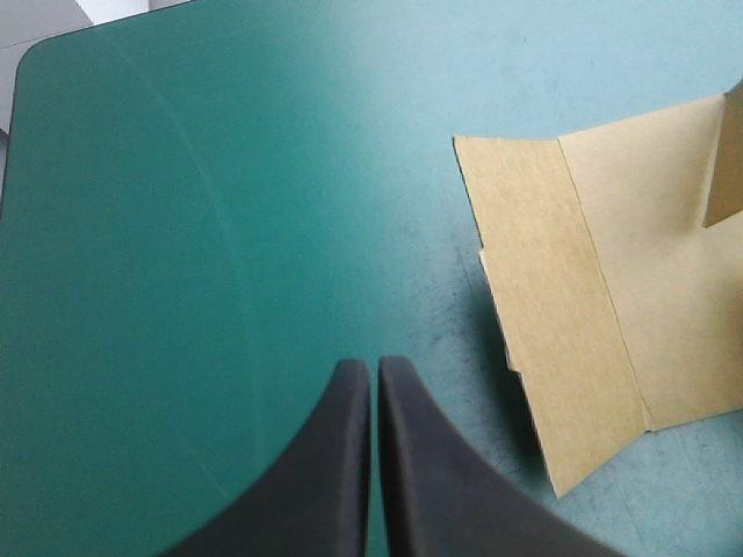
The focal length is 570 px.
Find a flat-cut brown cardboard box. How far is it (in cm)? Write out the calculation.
Pixel: (610, 223)
Edge pixels: (601, 126), (658, 428)
Apparent span = sqrt((658 - 601)^2 + (428 - 126)^2) = 307 px
Real span ≈ 19.6 cm
Depth = focal length * real span / apparent span = 570 * 19.6 / 307 = 36.4 cm
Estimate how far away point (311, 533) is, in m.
0.061
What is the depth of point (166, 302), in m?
0.411
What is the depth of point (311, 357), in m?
0.380
